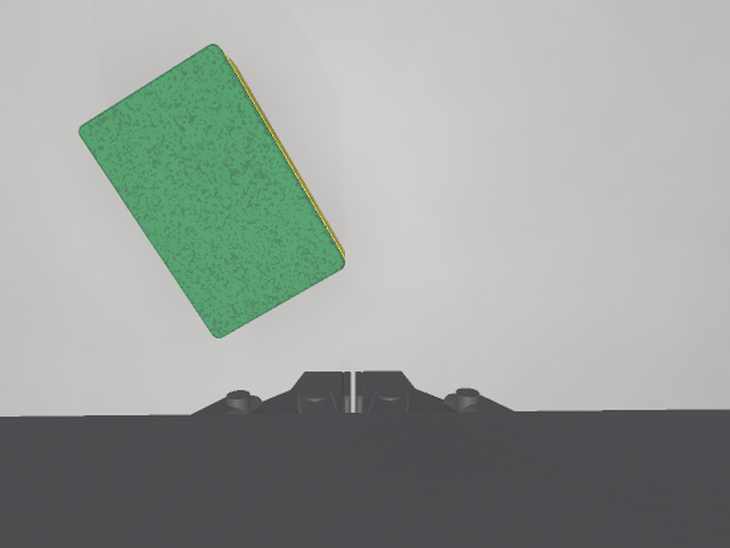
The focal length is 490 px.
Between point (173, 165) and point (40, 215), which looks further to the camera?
point (40, 215)

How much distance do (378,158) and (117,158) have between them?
0.11 metres

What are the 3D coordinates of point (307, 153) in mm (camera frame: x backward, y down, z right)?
(-221, -54, -26)

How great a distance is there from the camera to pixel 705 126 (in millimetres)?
227

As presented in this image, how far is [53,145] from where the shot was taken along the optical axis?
21.6 cm

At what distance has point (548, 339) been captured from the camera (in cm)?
24.2

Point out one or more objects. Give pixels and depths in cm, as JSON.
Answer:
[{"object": "sponge", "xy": [214, 191], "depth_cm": 19.3}]

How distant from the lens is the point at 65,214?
0.22 m

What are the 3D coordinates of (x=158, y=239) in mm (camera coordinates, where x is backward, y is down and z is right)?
(-195, -14, -83)

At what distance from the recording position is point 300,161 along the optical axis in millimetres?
222

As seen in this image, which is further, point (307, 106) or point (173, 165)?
point (307, 106)

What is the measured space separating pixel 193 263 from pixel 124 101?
0.216 ft

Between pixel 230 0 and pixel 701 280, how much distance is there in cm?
25.0

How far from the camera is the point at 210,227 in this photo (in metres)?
0.20

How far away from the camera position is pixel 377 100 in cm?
21.9

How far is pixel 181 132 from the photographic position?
0.19m

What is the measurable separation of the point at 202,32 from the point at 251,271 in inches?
4.14

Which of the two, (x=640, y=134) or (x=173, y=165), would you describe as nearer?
(x=173, y=165)
